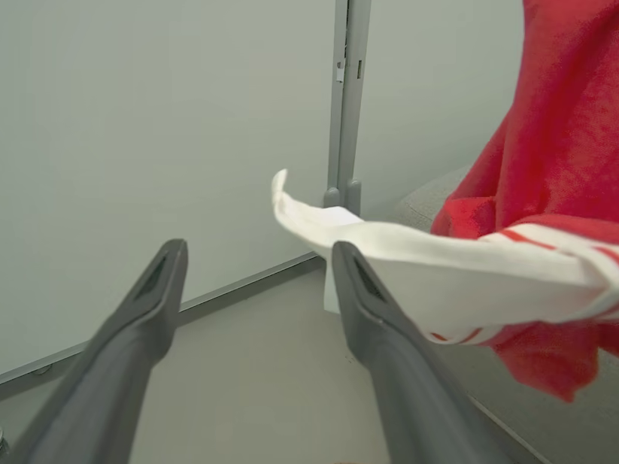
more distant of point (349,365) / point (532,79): Point (349,365).
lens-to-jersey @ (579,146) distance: 6.1 inches.
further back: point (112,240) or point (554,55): Point (112,240).
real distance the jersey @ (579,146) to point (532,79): 1.2 inches.
